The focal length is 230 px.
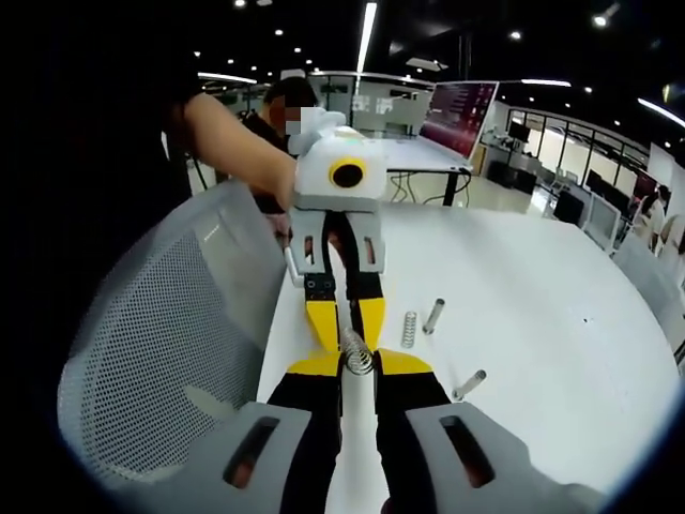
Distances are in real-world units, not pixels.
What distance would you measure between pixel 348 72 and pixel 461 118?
5.543 meters

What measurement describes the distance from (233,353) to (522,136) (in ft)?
17.602

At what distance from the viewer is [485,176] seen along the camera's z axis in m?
4.079

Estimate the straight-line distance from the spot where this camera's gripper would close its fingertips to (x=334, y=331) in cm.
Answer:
3.6

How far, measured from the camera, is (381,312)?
0.552 ft

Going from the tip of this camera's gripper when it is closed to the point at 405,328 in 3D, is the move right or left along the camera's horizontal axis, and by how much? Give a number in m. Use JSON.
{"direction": "right", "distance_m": 0.066}

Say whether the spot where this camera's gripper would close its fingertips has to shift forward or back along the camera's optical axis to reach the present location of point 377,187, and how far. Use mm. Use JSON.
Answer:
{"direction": "forward", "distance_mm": 36}

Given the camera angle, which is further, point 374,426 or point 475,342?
point 475,342

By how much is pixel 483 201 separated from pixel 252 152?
137.41 inches

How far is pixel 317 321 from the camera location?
15.6 centimetres

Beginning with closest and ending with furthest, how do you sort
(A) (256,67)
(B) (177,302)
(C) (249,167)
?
(B) (177,302) < (C) (249,167) < (A) (256,67)

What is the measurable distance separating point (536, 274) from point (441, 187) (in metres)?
2.973

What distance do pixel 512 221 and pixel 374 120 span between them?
17.278ft

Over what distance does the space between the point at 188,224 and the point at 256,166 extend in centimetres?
10.7

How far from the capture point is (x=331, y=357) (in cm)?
10.0

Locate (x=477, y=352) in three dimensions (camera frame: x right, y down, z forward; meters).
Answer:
(0.169, 0.133, 0.247)

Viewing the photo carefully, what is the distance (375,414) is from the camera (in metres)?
0.189

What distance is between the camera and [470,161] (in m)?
0.452

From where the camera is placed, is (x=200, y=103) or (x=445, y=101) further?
(x=445, y=101)

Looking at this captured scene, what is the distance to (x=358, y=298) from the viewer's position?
17.1 cm

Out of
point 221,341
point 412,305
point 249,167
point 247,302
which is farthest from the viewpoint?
point 412,305

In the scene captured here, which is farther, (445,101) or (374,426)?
(445,101)

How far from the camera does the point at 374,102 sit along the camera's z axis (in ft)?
15.098

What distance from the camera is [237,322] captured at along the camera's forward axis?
245mm

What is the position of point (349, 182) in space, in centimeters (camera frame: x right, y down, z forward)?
(-0.1, -4.9, 15.5)

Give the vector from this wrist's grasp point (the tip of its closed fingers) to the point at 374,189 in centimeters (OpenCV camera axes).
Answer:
(1.3, -10.8, 3.6)

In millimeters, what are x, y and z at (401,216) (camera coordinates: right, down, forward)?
(129, -91, 563)
